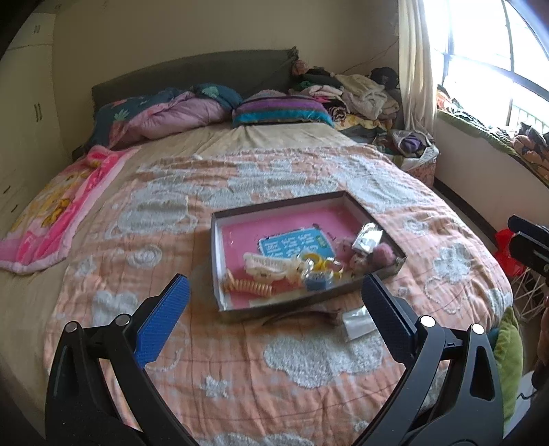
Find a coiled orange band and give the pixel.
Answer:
(249, 285)

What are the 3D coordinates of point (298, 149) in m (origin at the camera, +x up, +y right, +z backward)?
(0.262, 0.094, -0.771)

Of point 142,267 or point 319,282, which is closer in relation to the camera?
point 319,282

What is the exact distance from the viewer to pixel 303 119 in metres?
1.177

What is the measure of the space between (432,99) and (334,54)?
1175 millimetres

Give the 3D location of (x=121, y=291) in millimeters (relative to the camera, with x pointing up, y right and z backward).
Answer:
(-129, -270, -288)

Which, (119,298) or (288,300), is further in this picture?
(119,298)

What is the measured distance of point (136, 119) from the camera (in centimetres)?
94.6

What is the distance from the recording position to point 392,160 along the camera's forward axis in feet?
4.430

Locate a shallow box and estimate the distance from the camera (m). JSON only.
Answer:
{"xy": [347, 206], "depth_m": 0.469}

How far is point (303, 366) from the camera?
0.709 ft

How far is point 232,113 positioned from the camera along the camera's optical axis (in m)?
1.145

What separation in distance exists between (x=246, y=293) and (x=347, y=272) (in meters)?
0.165

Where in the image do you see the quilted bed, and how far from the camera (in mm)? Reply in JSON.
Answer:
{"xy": [206, 343], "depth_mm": 236}

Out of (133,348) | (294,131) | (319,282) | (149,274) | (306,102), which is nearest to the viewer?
(133,348)

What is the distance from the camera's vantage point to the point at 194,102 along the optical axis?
1118 millimetres

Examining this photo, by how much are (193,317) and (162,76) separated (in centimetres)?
215.8

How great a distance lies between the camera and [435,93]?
1159 mm

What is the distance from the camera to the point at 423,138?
4.225 ft

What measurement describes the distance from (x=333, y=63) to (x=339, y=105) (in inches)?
32.80
